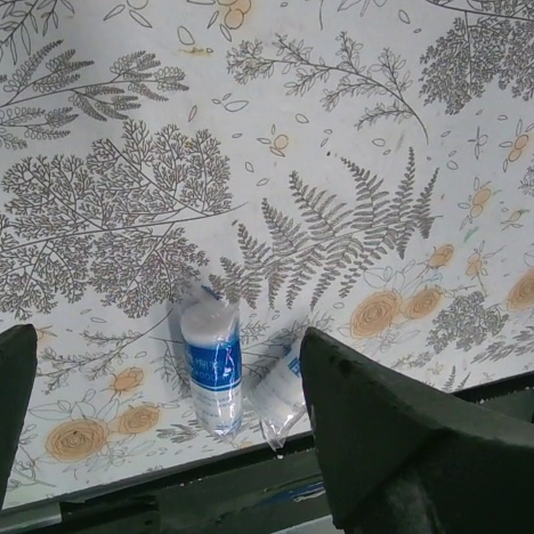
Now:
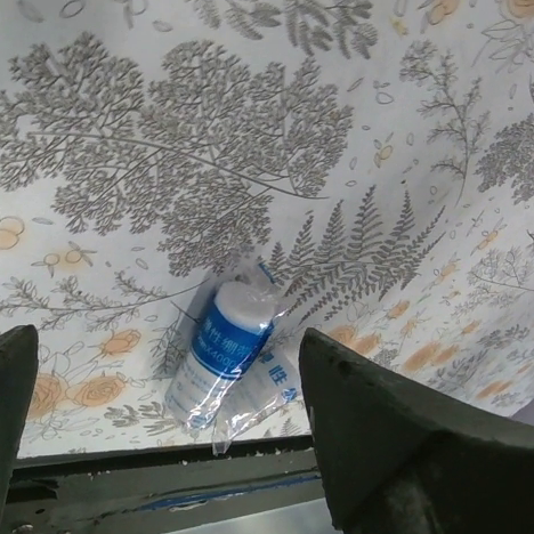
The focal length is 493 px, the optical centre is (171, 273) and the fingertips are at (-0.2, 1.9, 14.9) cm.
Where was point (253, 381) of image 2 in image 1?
[276, 378]
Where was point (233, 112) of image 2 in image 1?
[89, 189]
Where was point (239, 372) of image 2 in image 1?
[231, 382]
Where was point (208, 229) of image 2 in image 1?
[139, 275]
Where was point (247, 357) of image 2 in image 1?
[226, 370]
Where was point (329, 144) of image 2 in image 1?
[206, 166]
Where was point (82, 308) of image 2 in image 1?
[72, 366]
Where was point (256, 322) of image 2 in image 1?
[212, 338]
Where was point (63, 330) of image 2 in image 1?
[68, 385]
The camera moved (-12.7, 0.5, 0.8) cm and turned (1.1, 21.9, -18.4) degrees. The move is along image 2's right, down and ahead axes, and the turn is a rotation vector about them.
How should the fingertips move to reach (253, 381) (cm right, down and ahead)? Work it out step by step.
In image 1: (276, 378)
Lens distortion: small
Corrected for the turn = (276, 378) rotated by (-1.1, -21.9, 18.4) degrees = (48, 386)
Shift in x = 48 - 253 = -205 px
Pixels from centre = 48 - 171 = -123 px
Depth = (focal length × move right - pixels from centre × move ahead) / shift = (493 × (-12.7) - (-123) × 0.8) / (-205) = (-6261.1 - (-98.4)) / (-205) = -6162.7 / (-205) = 30.1 cm
Right of the camera = (x - centre x) × depth / focal length = (253 - 171) × 30.1 / 493 = 5.0 cm
Down from the camera = (y - centre y) × depth / focal length = (381 - 273) × 30.1 / 493 = 6.6 cm
From the fingertips = (right, down, depth) - fingertips = (5.0, 6.6, 30.1) - (-0.2, 1.9, 14.9) = (5.2, 4.7, 15.2) cm
Between the fingers? no
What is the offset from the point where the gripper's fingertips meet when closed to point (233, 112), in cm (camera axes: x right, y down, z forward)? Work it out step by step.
In image 1: (89, 189)
Lens distortion: small
Corrected for the turn = (89, 189) rotated by (-1.1, -21.9, 18.4) degrees = (-88, 130)
Shift in x = -88 - 233 = -321 px
Pixels from centre = -88 - 171 = -259 px
Depth = (focal length × move right - pixels from centre × move ahead) / shift = (493 × (-12.7) - (-259) × 0.8) / (-321) = (-6261.1 - (-207.2)) / (-321) = -6053.9 / (-321) = 18.9 cm
Right of the camera = (x - centre x) × depth / focal length = (233 - 171) × 18.9 / 493 = 2.4 cm
Down from the camera = (y - centre y) × depth / focal length = (112 - 273) × 18.9 / 493 = -6.2 cm
From the fingertips = (right, down, depth) - fingertips = (2.4, -6.2, 18.9) - (-0.2, 1.9, 14.9) = (2.6, -8.1, 4.0) cm
Between the fingers? no
